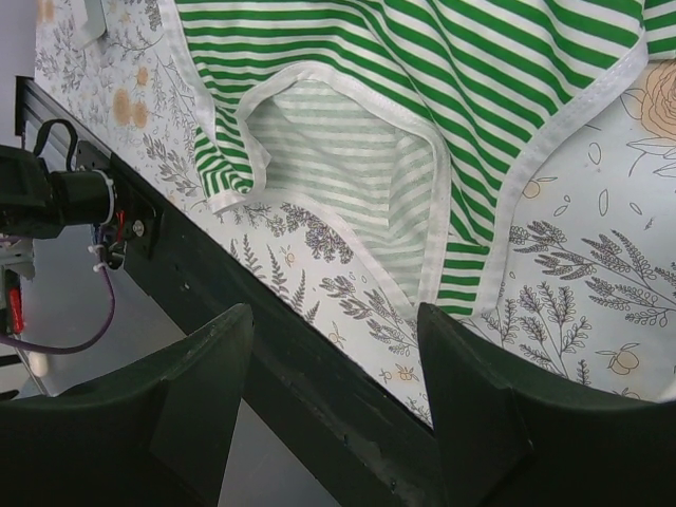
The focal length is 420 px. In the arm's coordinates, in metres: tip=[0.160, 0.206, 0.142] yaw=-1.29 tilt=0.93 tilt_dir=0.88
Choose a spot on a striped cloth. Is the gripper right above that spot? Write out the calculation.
Striped cloth: pixel (456, 94)
Going straight down, the gripper lands at: (453, 269)
Gap right in the image ~ 0.006 m
Gap up in the image ~ 0.091 m
Image right, in the arm's axes = (cos(yaw), sin(yaw)) = (cos(-1.29), sin(-1.29)) = (0.277, -0.961)
Image up, in the arm's axes = (-sin(yaw), cos(yaw)) = (0.961, 0.277)
Move = gap right * image right + gap up * image up = 0.006 * (0.277, -0.961) + 0.091 * (0.961, 0.277) = (0.089, 0.019) m
Goal = tip + move = (0.160, 0.206) + (0.089, 0.019) = (0.249, 0.225) m
Length of the move = sqrt(0.089**2 + 0.019**2) = 0.091 m
Lined up (within 0.02 m)? 0.091 >= 0.02, so no
